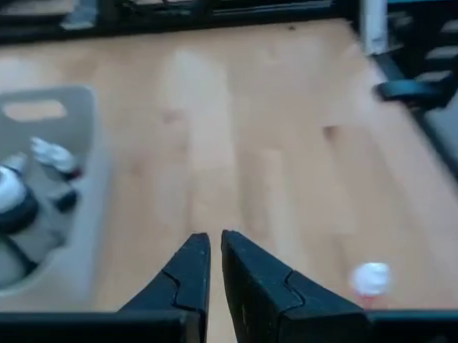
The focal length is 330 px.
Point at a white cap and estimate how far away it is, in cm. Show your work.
Position in the image: (370, 280)
Edge pixels: (370, 263), (370, 296)
Apparent span = 296 - 263 = 33 px
Real span ≈ 2.1 cm
Distance from the camera = focal length × real span / apparent span = 330 × 2.1 / 33 = 21.0 cm
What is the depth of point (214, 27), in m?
0.52
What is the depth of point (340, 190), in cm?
29.3
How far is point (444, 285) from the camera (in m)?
0.23
